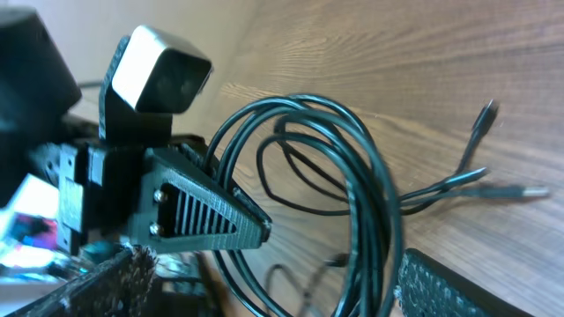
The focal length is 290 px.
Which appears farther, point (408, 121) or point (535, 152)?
point (408, 121)

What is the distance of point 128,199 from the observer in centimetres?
16.8

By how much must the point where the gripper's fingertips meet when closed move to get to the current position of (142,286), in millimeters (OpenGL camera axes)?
(-42, -5, 8)

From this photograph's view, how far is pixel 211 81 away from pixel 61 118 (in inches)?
30.63

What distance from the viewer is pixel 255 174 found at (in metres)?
0.54

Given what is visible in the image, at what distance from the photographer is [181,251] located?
0.16 m

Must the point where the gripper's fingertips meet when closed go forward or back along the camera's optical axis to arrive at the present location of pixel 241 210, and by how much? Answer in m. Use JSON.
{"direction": "forward", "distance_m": 0.061}

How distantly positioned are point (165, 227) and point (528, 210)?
0.25 metres

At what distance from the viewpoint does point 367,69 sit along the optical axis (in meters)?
0.40

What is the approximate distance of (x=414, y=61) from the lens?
0.34 m

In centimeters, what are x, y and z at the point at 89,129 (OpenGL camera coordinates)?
(-13.4, 1.9, -19.9)

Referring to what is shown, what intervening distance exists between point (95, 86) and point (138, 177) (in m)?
0.79

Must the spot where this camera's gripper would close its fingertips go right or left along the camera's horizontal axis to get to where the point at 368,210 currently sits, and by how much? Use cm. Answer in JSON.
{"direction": "right", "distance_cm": 4.2}

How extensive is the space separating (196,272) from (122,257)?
0.48m

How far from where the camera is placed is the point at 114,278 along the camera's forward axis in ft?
0.24

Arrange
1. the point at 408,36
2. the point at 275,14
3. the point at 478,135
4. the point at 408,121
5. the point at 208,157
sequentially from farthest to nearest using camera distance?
the point at 275,14, the point at 408,36, the point at 408,121, the point at 478,135, the point at 208,157

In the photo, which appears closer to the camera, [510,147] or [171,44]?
[171,44]

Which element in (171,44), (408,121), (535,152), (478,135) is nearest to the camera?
(171,44)

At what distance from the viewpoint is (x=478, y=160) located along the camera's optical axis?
0.24 m

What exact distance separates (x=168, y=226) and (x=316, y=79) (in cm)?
39.4

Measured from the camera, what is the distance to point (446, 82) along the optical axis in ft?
0.97

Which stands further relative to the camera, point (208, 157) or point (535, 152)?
point (535, 152)

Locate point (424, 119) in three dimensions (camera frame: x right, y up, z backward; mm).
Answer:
(153, 40, -300)

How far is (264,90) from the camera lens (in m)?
0.65

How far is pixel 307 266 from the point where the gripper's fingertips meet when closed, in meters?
0.28

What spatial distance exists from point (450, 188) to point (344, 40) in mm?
319

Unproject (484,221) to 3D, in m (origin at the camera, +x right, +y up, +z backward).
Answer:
(0.162, -0.051, -0.224)
